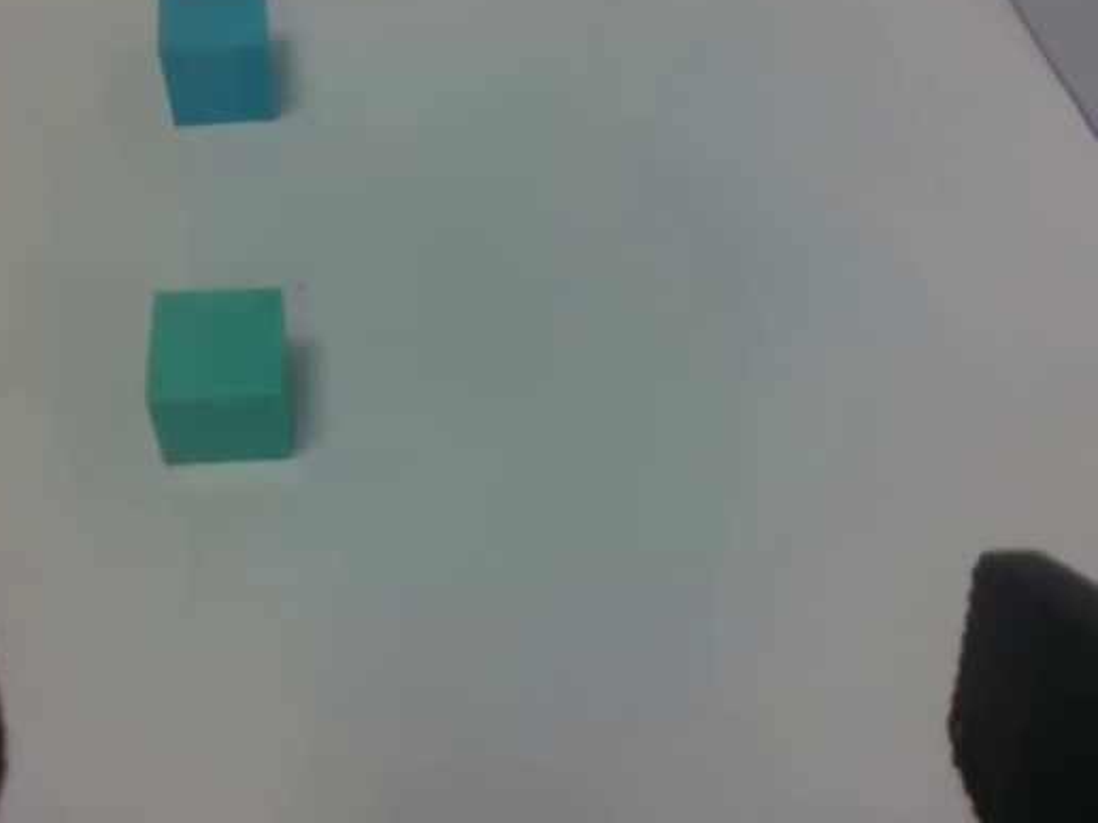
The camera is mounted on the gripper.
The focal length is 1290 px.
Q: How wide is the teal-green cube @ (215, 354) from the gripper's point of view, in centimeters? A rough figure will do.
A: 4 centimeters
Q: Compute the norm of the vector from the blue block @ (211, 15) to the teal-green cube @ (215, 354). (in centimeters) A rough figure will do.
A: 16 centimeters
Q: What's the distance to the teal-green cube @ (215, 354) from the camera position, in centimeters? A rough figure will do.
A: 39 centimeters
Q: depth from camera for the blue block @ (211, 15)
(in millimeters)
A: 483 millimeters
